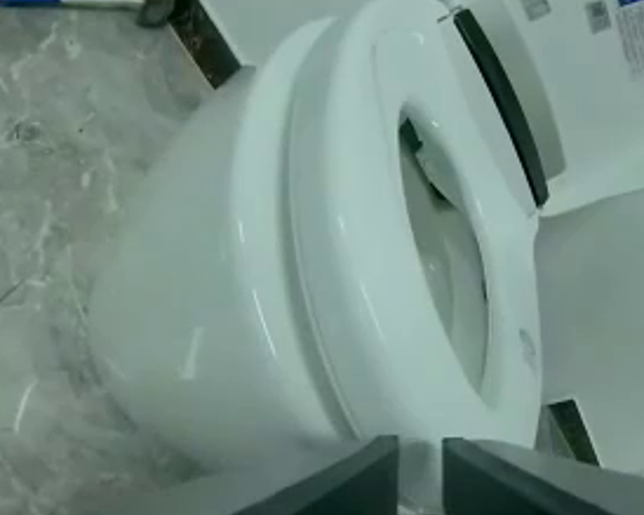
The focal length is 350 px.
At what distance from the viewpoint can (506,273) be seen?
1.158 feet

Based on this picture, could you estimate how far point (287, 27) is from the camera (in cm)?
62.5

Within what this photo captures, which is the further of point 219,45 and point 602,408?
point 602,408

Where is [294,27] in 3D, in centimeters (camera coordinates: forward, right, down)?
(62.1, -7.0, -43.1)

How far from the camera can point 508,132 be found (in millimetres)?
398

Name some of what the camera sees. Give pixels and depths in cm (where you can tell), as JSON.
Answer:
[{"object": "raised lid", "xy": [624, 67], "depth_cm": 38.0}, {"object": "toilet seat", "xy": [360, 215]}, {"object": "white bowl", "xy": [186, 313]}]

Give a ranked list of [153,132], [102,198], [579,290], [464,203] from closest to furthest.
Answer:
1. [464,203]
2. [102,198]
3. [153,132]
4. [579,290]

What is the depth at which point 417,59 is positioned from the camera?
0.30 metres

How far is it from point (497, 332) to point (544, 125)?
36.6cm

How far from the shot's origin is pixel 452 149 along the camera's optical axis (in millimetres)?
366

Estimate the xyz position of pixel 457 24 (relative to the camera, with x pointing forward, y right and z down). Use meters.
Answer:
(0.352, 0.143, -0.277)

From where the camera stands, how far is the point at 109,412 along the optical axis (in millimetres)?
405

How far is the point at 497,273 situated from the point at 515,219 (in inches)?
4.66

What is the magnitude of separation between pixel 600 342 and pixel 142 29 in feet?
4.34

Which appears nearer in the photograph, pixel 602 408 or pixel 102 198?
pixel 102 198

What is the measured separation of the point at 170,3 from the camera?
64.7 centimetres

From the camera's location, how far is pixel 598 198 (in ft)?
1.44

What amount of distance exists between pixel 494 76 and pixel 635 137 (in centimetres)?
30.8
